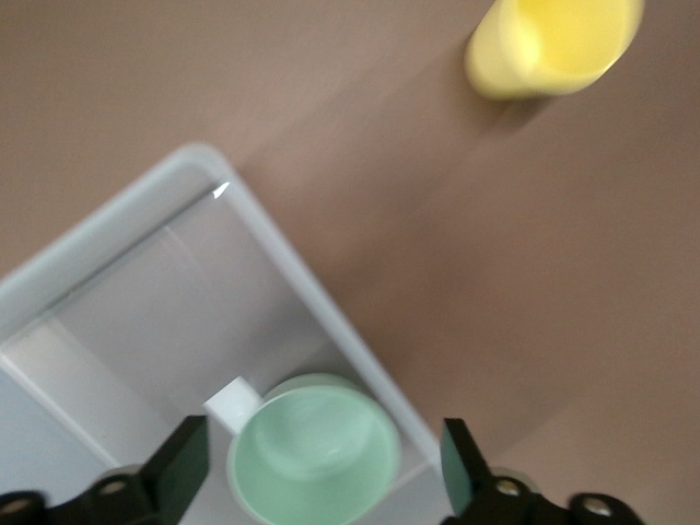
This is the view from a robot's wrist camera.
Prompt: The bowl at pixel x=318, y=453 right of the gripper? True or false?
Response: false

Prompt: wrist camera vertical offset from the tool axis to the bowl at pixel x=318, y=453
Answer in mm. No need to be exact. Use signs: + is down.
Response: 109

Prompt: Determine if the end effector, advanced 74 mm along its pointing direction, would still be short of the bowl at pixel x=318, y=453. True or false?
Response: true

